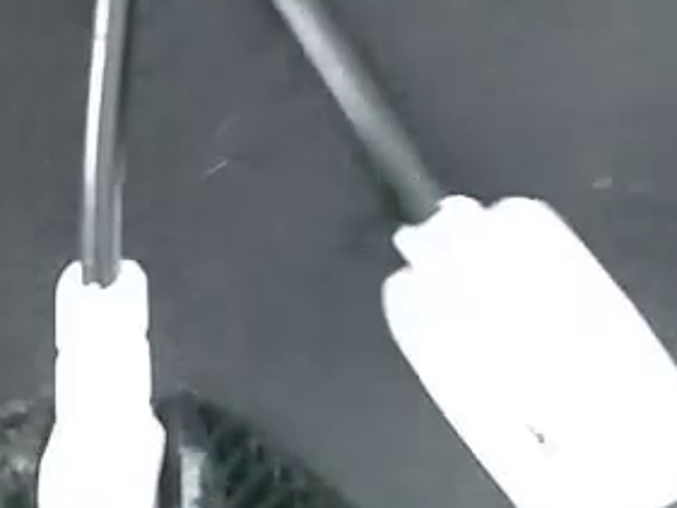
- For this image, determine the depth of the point at x=162, y=273. [centimetres] Just the number.
= 17.2
- Distance of the point at x=201, y=143 from the lens in centimetres? Just the number.
= 16.5
- camera to the point at x=644, y=254 distance pls
[centimetres] Just the number.
= 17.8
- Is the point at x=569, y=328 out past 10 centimeters from the camera? Write 1 for yes and 0 for no.
= 1
